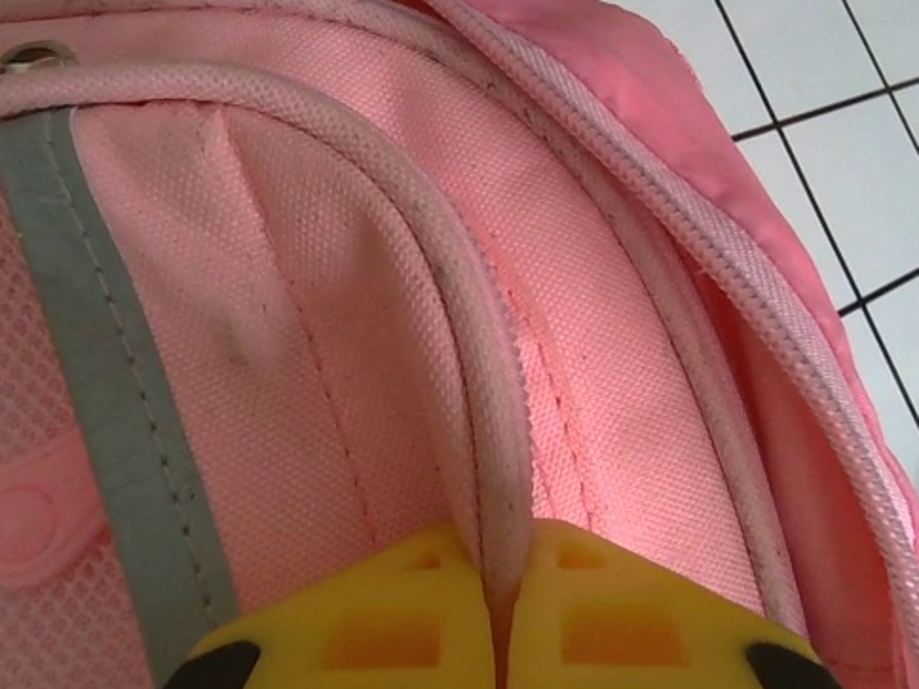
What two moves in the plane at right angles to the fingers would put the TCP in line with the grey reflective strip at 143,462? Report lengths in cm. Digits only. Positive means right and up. (-4.0, 1.8)
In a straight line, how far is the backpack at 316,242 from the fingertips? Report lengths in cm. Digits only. 4.5
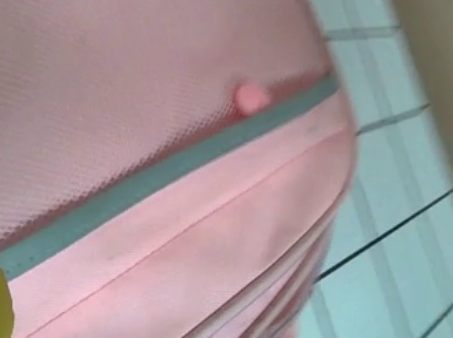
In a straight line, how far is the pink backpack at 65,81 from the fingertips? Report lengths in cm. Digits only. 10.8
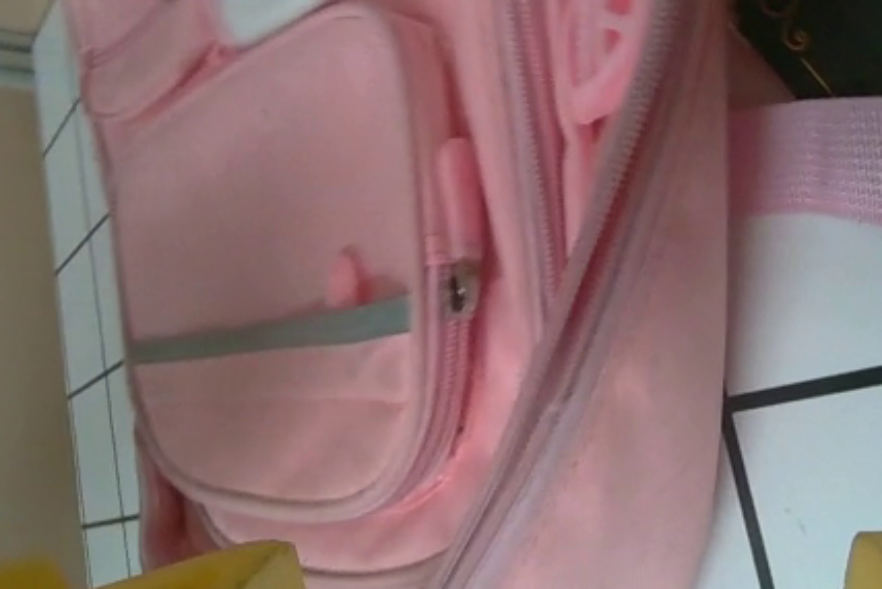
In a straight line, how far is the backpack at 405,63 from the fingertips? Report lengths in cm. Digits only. 15.7
